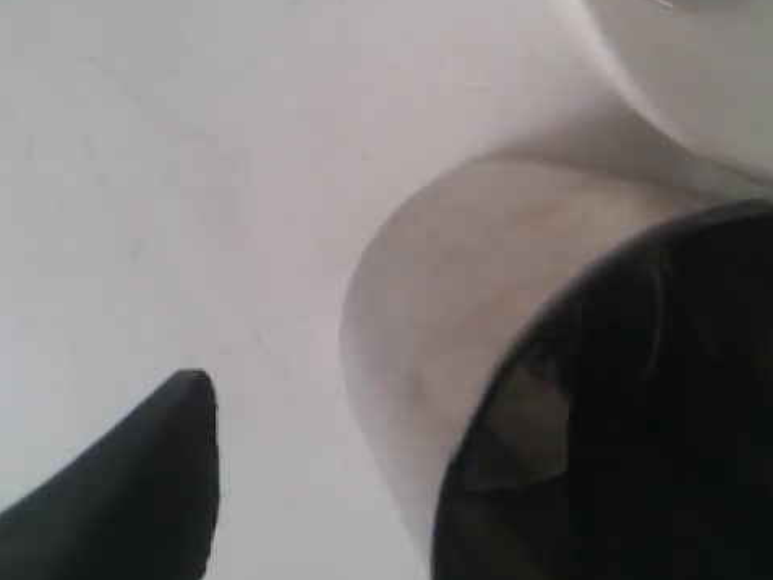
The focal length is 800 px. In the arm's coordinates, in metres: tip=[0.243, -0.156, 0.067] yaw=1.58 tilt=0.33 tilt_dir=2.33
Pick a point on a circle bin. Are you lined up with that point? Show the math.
Circle bin: at (608, 481)
Where the gripper would land: (396, 427)
Gap right in the picture ≈ 0.022 m
Gap up in the picture ≈ 0.000 m
Picture right, in the arm's axes = (cos(yaw), sin(yaw)) = (cos(1.58), sin(1.58)) = (-0.009, 1.000)
Picture up, in the arm's axes = (-sin(yaw), cos(yaw)) = (-1.000, -0.009)
Move = gap right × picture right + gap up × picture up = 0.022 × (-0.009, 1.000) + 0.000 × (-1.000, -0.009) = (0.000, 0.022) m
Target = tip + move = (0.243, -0.156) + (0.000, 0.022) = (0.243, -0.134) m
Distance to move = √(0.000² + 0.022²) = 0.022 m
Lined up (within 0.02 m)? 0.022 ≥ 0.02, so no
